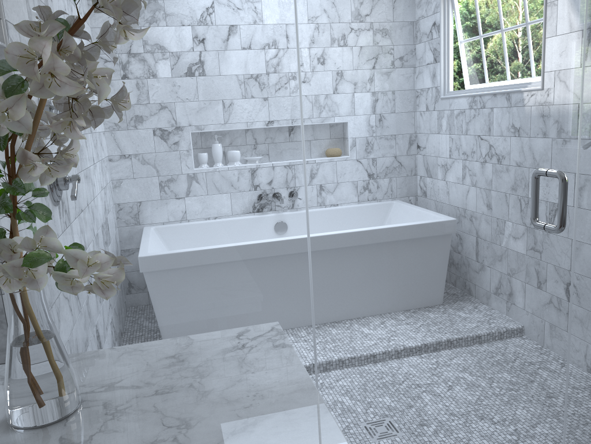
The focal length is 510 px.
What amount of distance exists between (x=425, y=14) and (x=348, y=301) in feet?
11.0

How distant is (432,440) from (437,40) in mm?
4023

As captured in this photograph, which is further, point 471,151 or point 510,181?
point 471,151

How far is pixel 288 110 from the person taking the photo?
5.47m

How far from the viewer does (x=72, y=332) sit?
3.70m

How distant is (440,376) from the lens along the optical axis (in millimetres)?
3573

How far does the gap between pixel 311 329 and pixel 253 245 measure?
0.87 metres

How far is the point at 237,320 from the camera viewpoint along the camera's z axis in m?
4.33

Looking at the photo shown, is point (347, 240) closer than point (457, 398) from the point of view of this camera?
No

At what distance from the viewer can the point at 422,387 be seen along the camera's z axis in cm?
348

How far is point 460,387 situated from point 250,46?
4.04m

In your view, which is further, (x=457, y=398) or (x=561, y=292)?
(x=561, y=292)

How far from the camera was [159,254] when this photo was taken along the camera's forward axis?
4.53m

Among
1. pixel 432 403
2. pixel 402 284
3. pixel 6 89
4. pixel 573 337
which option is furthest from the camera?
pixel 402 284

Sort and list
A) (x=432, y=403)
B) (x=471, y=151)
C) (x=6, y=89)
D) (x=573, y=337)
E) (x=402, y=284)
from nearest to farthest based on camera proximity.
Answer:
(x=6, y=89), (x=432, y=403), (x=573, y=337), (x=402, y=284), (x=471, y=151)

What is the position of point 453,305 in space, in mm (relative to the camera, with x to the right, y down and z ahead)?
(1347, 709, 4351)

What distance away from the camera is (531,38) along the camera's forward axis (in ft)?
15.6

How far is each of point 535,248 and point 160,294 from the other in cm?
316

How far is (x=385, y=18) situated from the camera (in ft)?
18.6

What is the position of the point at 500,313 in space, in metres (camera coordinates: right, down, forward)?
(1.70, 0.75, 4.23)

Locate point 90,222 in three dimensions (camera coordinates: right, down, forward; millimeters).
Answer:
(-1781, 3, 4454)

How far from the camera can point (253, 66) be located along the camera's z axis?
557 cm

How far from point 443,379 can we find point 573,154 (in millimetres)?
2120
